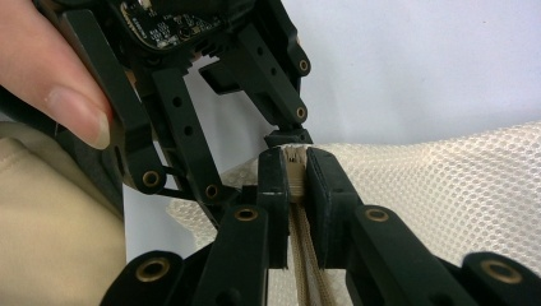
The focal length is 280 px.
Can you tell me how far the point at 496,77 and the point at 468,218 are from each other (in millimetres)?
106

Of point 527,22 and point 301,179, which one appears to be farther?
point 527,22

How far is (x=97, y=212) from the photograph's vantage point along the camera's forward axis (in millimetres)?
208

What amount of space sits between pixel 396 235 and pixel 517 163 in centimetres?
11.8

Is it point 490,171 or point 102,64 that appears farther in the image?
point 490,171

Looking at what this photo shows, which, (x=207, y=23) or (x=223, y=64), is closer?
(x=207, y=23)

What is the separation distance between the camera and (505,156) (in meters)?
0.135

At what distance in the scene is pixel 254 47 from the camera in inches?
4.63

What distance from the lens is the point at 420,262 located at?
0.053 metres

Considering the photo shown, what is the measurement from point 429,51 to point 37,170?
0.936ft

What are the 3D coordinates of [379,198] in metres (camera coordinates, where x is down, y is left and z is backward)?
(0.023, -0.058, -0.145)

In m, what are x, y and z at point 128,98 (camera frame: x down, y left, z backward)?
(-0.017, 0.044, -0.087)

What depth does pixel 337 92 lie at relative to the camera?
179 millimetres

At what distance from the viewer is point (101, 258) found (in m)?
0.198

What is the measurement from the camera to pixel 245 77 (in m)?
0.132

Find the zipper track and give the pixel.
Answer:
[300, 254]

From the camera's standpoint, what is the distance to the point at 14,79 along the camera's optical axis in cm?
8.3

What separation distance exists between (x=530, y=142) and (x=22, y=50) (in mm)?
206
